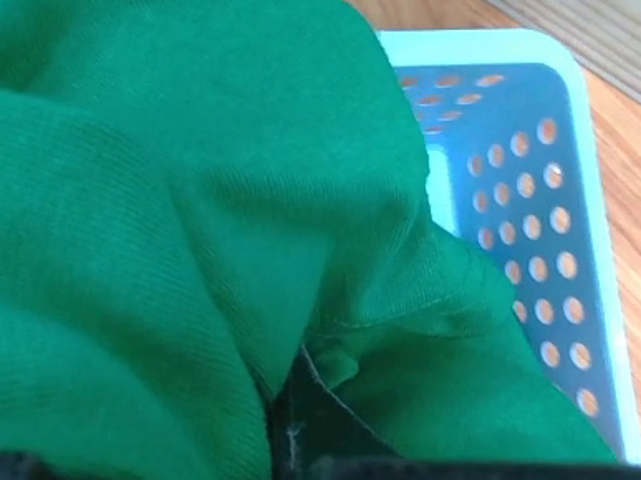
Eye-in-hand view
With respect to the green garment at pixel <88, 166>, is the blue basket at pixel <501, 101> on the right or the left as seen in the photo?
right

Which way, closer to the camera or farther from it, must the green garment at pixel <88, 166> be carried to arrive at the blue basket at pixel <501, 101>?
farther

